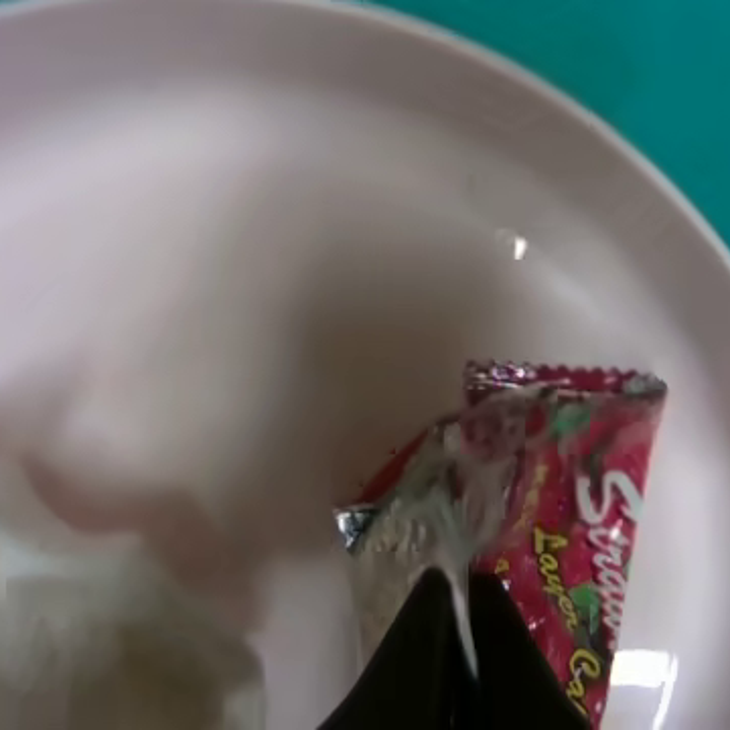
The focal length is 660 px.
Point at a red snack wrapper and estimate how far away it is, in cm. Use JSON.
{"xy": [534, 463], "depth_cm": 9.8}
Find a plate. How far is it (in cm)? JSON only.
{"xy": [191, 213], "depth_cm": 10.5}
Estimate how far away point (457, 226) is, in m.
0.106
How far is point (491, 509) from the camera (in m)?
0.097
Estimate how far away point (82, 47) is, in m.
0.092
